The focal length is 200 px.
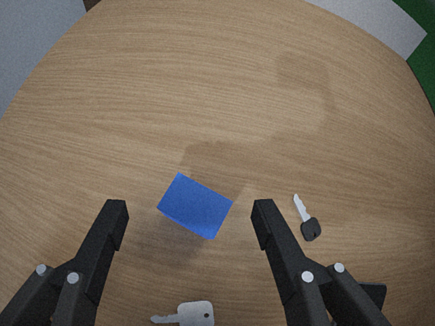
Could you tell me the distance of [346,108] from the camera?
0.718ft

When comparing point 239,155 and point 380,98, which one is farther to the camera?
point 380,98

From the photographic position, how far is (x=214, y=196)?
4.48 inches

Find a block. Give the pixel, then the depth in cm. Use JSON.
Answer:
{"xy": [194, 206], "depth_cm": 11.0}

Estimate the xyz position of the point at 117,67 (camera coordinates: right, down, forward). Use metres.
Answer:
(-0.113, -0.113, 0.192)

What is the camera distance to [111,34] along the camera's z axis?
0.218m

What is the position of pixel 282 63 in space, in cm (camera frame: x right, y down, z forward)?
(8.8, -12.8, 22.9)

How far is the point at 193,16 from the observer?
25.2cm

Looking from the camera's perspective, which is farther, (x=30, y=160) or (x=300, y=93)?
(x=300, y=93)

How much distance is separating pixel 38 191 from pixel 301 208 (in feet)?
0.780

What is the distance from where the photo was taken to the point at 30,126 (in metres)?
0.150

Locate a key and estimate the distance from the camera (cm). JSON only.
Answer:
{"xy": [189, 314], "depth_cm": 11.4}

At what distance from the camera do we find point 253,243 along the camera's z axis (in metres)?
0.144

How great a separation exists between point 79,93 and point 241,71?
0.612ft

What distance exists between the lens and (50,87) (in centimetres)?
17.2

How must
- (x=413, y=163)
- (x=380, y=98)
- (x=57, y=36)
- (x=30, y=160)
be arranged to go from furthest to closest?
(x=57, y=36) → (x=380, y=98) → (x=413, y=163) → (x=30, y=160)

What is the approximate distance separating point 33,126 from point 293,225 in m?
0.283

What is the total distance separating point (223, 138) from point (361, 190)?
160mm

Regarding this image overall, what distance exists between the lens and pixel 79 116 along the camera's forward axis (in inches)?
6.40
